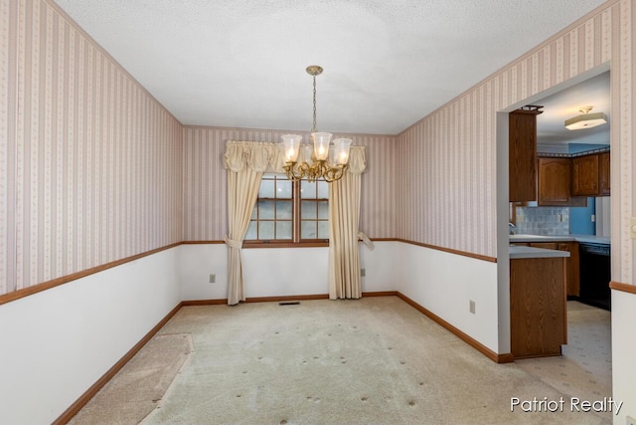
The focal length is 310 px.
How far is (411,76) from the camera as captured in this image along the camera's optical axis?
2910mm

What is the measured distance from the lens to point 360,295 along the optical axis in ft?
16.0

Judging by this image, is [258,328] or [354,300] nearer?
[258,328]

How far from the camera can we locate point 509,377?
2557mm

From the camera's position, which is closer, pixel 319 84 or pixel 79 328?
pixel 79 328

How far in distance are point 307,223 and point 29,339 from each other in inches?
143

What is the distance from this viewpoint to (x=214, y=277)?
15.2 feet

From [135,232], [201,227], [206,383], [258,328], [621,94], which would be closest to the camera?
[621,94]

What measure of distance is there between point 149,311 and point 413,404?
2767 millimetres

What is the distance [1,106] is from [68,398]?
180 cm

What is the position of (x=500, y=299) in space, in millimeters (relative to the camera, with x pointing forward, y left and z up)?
(2873, -1696, -804)

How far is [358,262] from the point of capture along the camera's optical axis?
16.1ft

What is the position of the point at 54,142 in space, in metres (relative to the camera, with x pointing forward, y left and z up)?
(1.90, 1.62, 0.43)

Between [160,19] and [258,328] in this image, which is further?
[258,328]

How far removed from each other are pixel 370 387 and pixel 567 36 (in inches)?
115

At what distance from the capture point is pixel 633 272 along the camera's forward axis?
1784mm

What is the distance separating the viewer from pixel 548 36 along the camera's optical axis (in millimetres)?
2242

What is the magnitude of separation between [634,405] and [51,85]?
391 cm

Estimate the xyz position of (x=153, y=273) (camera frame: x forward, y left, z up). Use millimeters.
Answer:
(3463, 1843, -679)

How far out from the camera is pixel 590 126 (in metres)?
3.88

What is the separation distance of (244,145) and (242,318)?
8.03 feet

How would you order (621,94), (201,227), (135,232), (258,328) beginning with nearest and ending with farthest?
1. (621,94)
2. (135,232)
3. (258,328)
4. (201,227)

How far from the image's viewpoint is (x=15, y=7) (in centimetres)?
161
